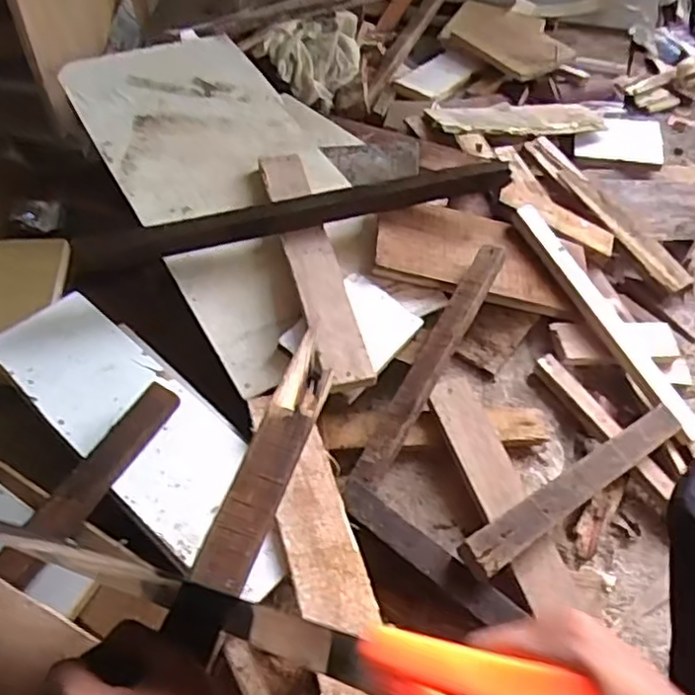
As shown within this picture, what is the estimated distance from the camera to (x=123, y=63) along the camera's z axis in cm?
92.1

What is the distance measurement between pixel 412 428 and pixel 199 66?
603 millimetres

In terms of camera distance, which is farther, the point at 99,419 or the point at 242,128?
the point at 242,128

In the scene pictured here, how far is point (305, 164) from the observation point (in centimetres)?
86.7

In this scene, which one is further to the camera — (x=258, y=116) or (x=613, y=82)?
(x=613, y=82)

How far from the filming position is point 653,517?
734mm

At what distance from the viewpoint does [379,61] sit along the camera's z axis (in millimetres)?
1146

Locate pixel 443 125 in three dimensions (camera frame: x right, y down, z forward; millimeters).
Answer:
(147, -340, 1027)

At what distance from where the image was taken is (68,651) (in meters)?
0.385

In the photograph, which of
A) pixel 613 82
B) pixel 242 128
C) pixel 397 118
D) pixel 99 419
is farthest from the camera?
pixel 613 82

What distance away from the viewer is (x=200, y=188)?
82.7 centimetres

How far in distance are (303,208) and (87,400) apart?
31.7 cm

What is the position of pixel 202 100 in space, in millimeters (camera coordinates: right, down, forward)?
(-196, -335, 908)

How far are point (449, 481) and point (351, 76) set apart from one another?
0.699 metres

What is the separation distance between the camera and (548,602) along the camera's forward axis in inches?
24.12

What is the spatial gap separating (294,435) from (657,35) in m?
1.257

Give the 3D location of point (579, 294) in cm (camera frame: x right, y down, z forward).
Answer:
(29.3, -6.7, 84.5)

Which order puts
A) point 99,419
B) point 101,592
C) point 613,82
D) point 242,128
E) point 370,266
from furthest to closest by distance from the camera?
1. point 613,82
2. point 242,128
3. point 370,266
4. point 99,419
5. point 101,592

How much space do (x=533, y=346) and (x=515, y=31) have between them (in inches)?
27.87

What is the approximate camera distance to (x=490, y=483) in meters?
0.681

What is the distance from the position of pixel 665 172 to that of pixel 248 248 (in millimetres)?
692

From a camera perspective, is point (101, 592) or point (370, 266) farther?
point (370, 266)

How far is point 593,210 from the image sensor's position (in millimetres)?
949
